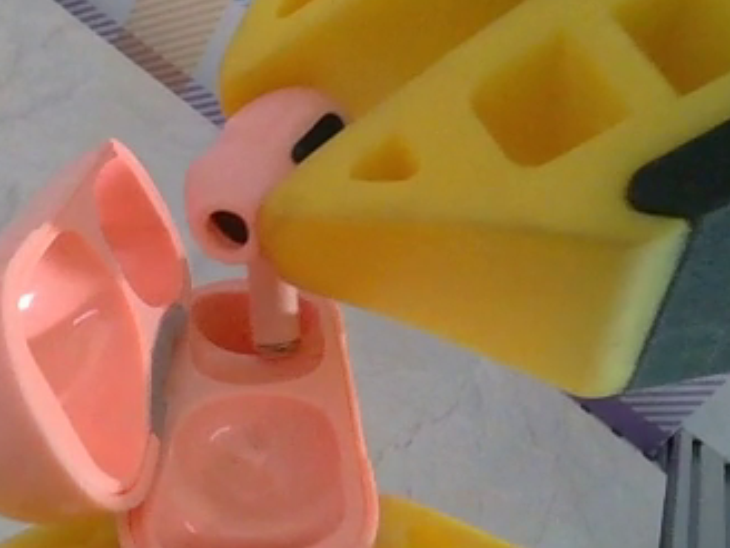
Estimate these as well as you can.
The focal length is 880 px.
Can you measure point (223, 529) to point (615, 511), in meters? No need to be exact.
around 0.59 meters
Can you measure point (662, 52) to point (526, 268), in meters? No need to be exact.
around 0.02 meters
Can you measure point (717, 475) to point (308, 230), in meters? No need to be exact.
around 0.73 meters
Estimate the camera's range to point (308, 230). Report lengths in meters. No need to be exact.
around 0.08 meters
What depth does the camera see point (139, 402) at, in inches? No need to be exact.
around 3 inches
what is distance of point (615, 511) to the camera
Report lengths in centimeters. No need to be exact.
around 62 centimeters
